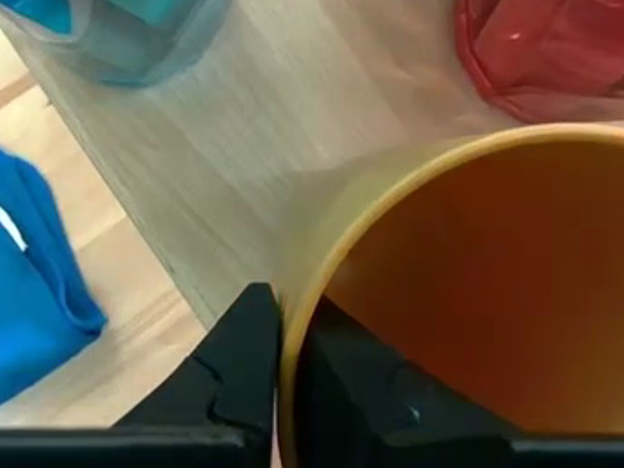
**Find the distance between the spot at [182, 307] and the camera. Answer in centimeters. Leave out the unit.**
32.3

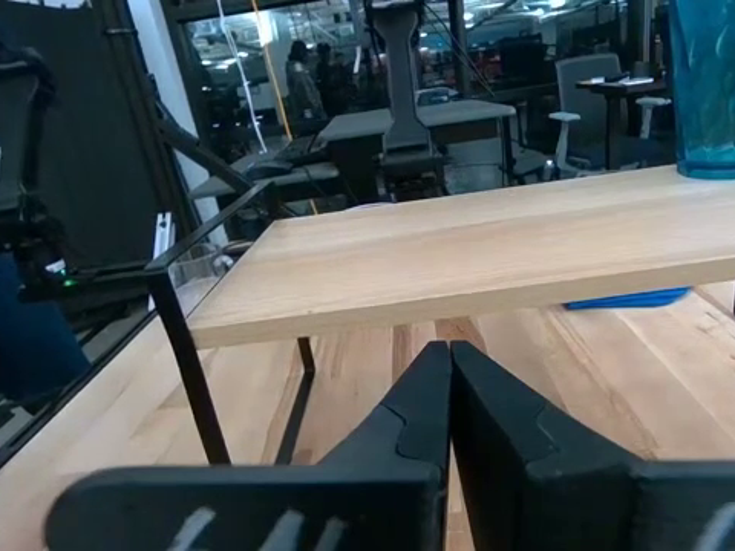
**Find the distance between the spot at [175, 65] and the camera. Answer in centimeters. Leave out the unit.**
348.0

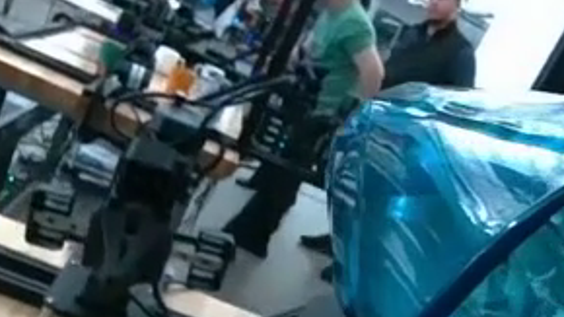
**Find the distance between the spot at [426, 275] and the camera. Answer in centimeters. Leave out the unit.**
8.6

